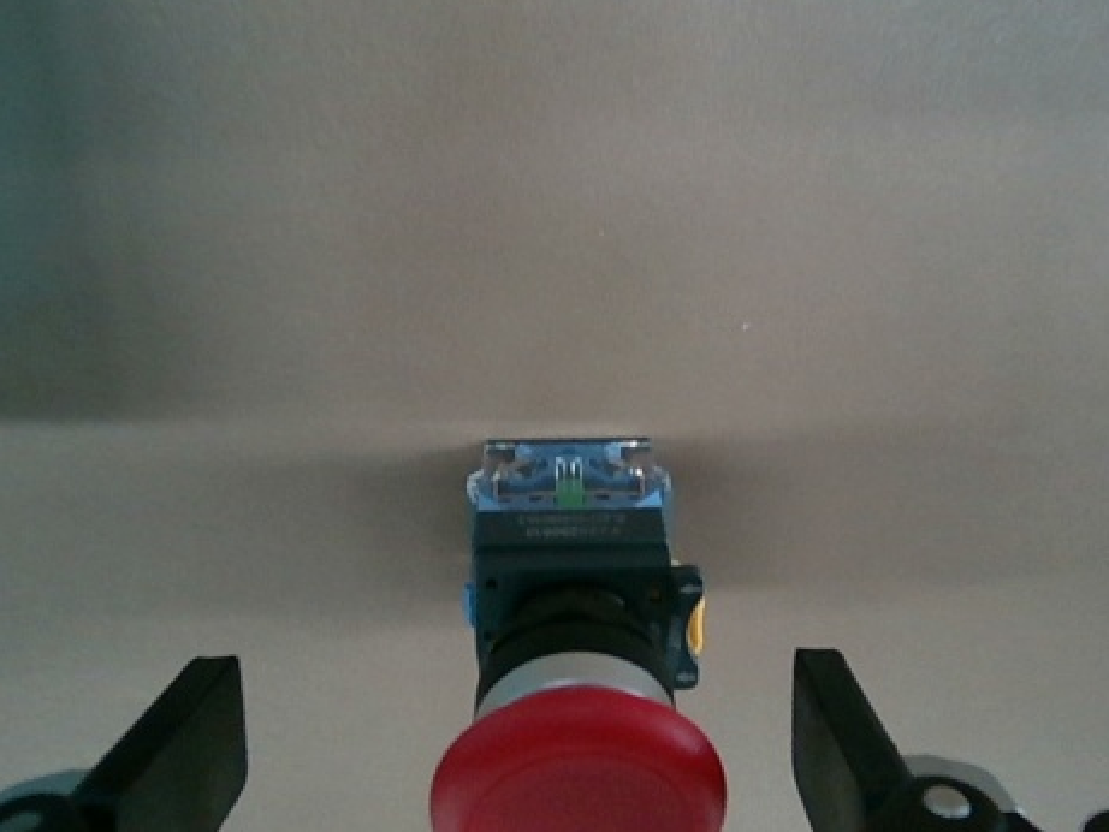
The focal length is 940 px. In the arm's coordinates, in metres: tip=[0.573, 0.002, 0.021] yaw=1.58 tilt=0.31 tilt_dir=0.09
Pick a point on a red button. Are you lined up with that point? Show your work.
Red button: pixel (576, 785)
Spot straight below the gripper: (523, 675)
Error right in the picture ≈ 0.009 m
Error up in the picture ≈ 0.014 m (as if seen from straight overhead; perspective puts the point's pixel below the landing spot)
Picture right, in the arm's axes = (cos(yaw), sin(yaw)) = (cos(1.58), sin(1.58)) = (-0.009, 1.000)
Picture up, in the arm's axes = (-sin(yaw), cos(yaw)) = (-1.000, -0.009)
Move = error right · picture right + error up · picture up = 0.009 · (-0.009, 1.000) + 0.014 · (-1.000, -0.009) = (-0.014, 0.009) m
New position = tip + move = (0.573, 0.002) + (-0.014, 0.009) = (0.559, 0.011) m
Length of the move = √((-0.014)² + 0.009²) = 0.017 m
Lined up (within 0.02 m)? 0.017 < 0.02, so yes
